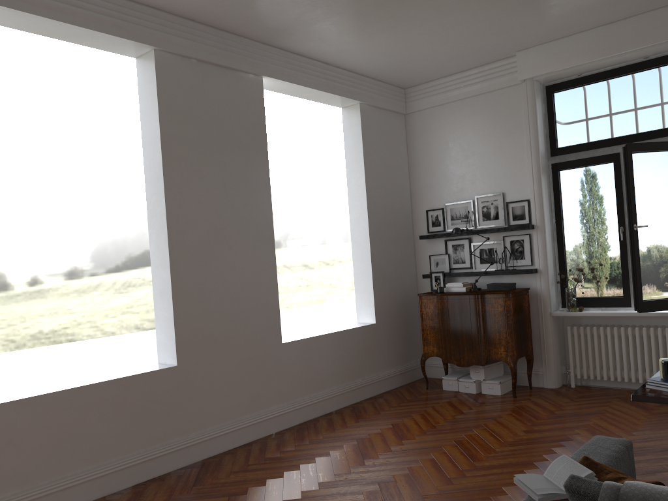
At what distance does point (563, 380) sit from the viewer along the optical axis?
7.04m

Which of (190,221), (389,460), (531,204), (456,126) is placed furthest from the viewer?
(456,126)

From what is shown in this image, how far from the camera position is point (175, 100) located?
519cm

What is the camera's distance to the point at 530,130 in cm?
686

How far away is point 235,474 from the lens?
4746 mm

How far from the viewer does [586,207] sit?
6.79 meters

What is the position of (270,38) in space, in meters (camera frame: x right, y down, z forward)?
(-0.65, -2.28, 5.89)

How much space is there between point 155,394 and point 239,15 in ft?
11.3

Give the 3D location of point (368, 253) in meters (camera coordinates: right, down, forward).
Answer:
(0.43, -0.12, 7.28)

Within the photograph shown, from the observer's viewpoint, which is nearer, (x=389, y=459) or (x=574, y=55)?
(x=389, y=459)

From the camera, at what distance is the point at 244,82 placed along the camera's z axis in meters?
5.83

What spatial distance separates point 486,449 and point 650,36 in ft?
14.6

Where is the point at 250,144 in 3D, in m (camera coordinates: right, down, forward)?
(-0.84, -1.20, 5.84)

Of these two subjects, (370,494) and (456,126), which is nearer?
(370,494)

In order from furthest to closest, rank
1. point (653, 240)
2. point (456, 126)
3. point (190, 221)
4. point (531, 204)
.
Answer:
point (456, 126) > point (531, 204) > point (653, 240) > point (190, 221)

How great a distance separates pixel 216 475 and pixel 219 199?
247cm

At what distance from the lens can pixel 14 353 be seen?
17833mm

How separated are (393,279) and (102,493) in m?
4.33

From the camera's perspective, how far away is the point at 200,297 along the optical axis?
5278 mm

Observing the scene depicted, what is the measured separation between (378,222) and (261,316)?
230cm

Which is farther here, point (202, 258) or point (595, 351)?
point (595, 351)

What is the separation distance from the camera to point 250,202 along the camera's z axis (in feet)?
19.0

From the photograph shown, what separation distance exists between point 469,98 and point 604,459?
18.2ft
